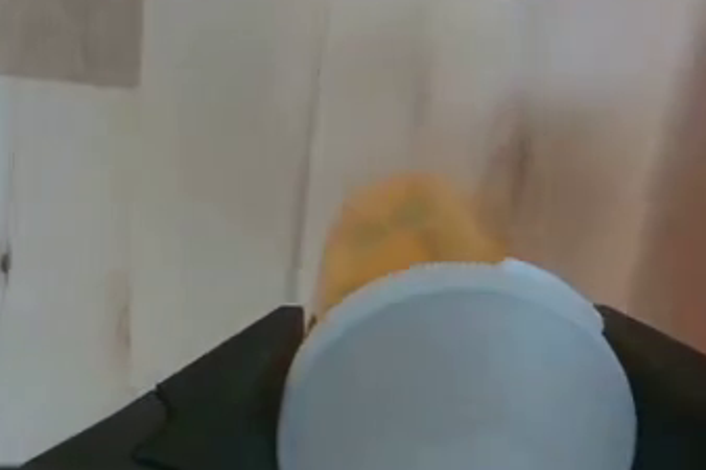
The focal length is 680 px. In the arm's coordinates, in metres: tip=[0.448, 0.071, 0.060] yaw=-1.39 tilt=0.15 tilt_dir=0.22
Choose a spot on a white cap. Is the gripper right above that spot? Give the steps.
White cap: at (456, 423)
Spot straight below the gripper: (440, 330)
Offset right in the picture ≈ 0.000 m
Offset up in the picture ≈ 0.000 m
Picture right, in the arm's axes = (cos(yaw), sin(yaw)) = (cos(-1.39), sin(-1.39)) = (0.180, -0.984)
Picture up, in the arm's axes = (-sin(yaw), cos(yaw)) = (0.984, 0.180)
Move = offset right * picture right + offset up * picture up = 0.000 * (0.180, -0.984) + 0.000 * (0.984, 0.180) = (0.000, 0.000) m
Target = tip + move = (0.448, 0.071) + (0.000, 0.000) = (0.448, 0.071) m
Length of the move = sqrt(0.000^2 + 0.000^2) = 0.000 m
Lined up (within 0.02 m)? 0.000 < 0.02, so yes
